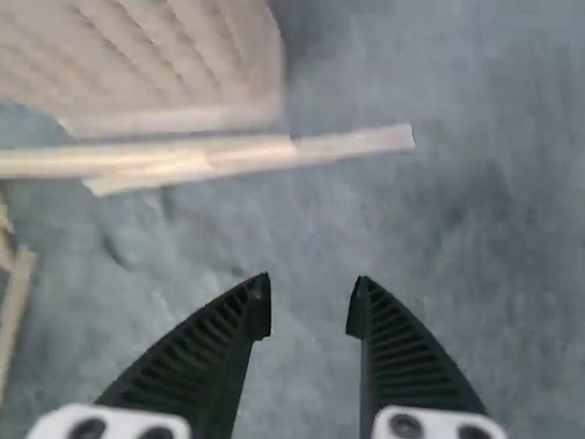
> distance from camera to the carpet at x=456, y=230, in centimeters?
About 23.3 centimeters from the camera.
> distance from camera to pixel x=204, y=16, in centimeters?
About 15.8 centimeters from the camera.
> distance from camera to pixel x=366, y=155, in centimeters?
About 24.5 centimeters from the camera.
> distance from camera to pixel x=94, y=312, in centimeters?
About 24.8 centimeters from the camera.
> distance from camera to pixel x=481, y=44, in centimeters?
About 24.9 centimeters from the camera.
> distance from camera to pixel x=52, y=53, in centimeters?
About 17.7 centimeters from the camera.
